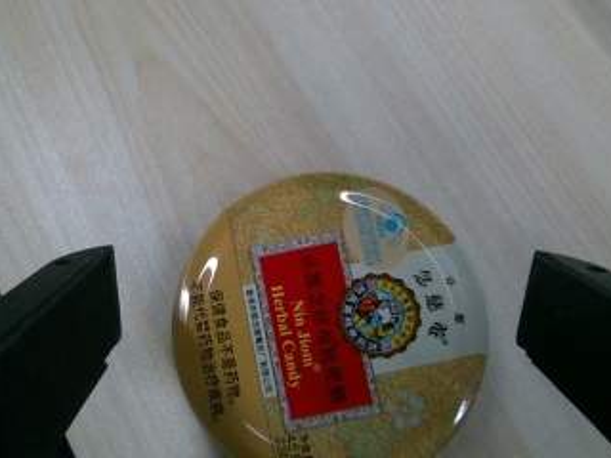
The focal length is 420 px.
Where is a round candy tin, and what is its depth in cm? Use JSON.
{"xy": [331, 321], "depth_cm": 9.0}
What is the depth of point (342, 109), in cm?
12.1
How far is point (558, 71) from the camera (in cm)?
12.1
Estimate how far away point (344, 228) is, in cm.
9.3
